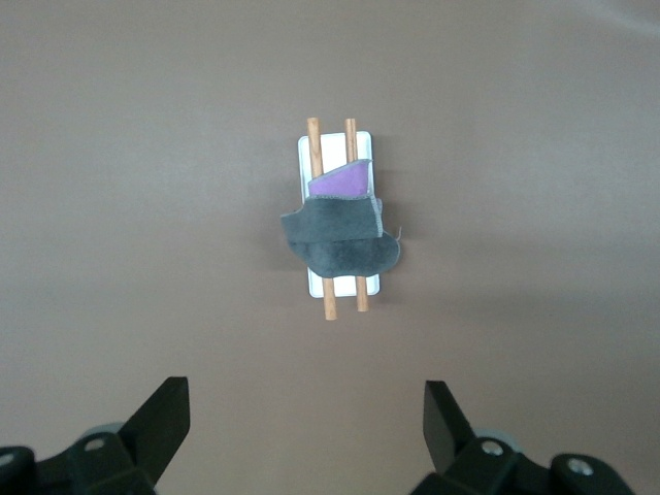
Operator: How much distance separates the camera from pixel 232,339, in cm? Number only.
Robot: 63.2
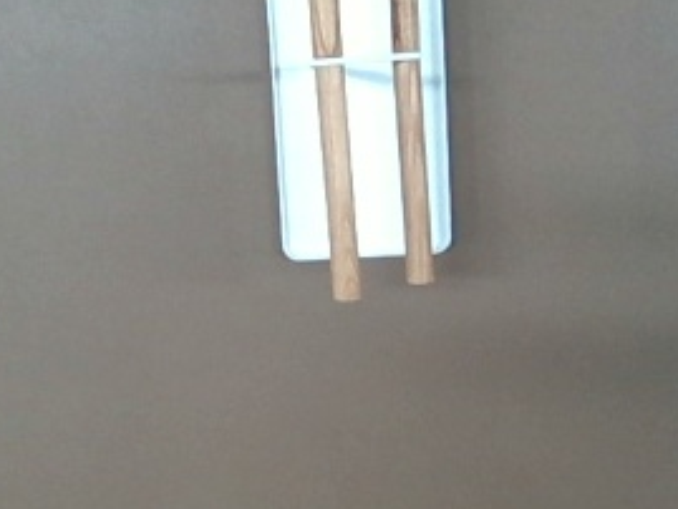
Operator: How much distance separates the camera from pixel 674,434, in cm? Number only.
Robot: 64.0
